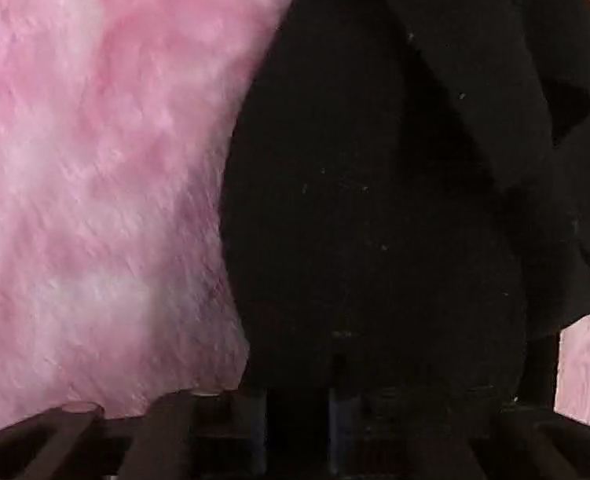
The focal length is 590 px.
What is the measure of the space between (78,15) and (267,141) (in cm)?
6.0

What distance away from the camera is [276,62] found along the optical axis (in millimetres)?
156

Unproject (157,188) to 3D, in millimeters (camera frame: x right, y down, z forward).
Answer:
(-33, -12, 137)

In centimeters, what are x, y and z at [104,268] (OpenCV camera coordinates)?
(-4.3, 0.7, 12.8)

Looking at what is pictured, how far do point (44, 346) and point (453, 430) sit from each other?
8.5 cm

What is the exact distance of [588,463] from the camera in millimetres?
76

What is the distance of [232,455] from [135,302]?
5.2 cm

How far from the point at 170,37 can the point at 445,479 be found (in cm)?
11.4

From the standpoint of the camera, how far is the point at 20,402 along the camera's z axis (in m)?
0.113

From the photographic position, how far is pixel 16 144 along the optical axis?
4.21 inches

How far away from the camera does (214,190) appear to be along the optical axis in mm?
152

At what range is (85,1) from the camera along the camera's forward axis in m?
0.114

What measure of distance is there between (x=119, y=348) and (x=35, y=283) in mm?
28

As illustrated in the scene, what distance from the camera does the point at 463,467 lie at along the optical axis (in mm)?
75

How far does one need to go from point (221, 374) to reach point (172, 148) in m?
0.063

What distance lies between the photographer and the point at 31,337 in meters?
0.114

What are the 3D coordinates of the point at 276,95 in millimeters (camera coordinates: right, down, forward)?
(-5, -39, 155)

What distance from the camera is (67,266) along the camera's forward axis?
0.394 ft
